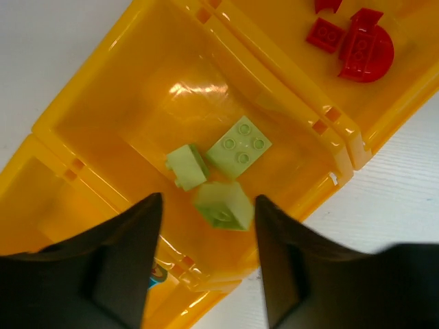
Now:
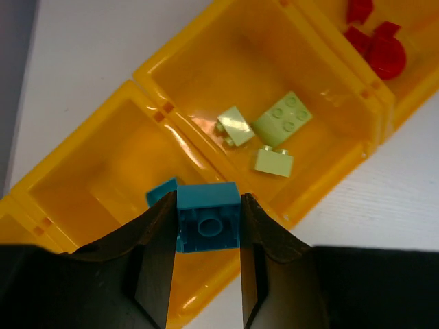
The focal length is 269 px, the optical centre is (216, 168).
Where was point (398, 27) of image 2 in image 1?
[381, 14]
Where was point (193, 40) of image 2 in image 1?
[101, 81]
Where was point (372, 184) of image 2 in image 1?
[356, 206]
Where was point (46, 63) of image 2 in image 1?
out of view
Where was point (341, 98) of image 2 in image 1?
[296, 127]
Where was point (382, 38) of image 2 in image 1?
[359, 30]
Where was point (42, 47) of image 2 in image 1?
out of view
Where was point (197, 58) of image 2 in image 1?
[125, 89]
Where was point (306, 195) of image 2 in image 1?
hidden
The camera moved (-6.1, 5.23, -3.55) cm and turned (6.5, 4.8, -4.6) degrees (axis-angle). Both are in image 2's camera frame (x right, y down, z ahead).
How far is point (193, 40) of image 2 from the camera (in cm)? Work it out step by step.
Same point in image 1: (101, 81)
Lens distortion: small
Corrected for the turn = (101, 81) rotated by (-6.5, -4.8, 4.6) degrees = (84, 101)
Shift in x = 84 − 193 = -109 px
Pixels from centre = 84 − 216 = -132 px
Depth = (focal length × move right − pixels from centre × move ahead) / shift = (269 × (-6.1) − (-132) × (-3.55)) / (-109) = (-1640.9 − 468.6) / (-109) = -2109.5 / (-109) = 19.4 cm
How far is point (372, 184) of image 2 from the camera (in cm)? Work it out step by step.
Same point in image 1: (356, 206)
Lens distortion: small
Corrected for the turn = (356, 206) rotated by (-6.5, -4.8, 4.6) degrees = (327, 246)
Shift in y = 246 − 184 = 62 px
Pixels from centre = 246 − 168 = 78 px
Depth = (focal length × move down − pixels from centre × move ahead) / shift = (269 × 5.23 − 78 × (-3.55)) / 62 = (1406.87 − (-276.9)) / 62 = 1683.77 / 62 = 27.2 cm
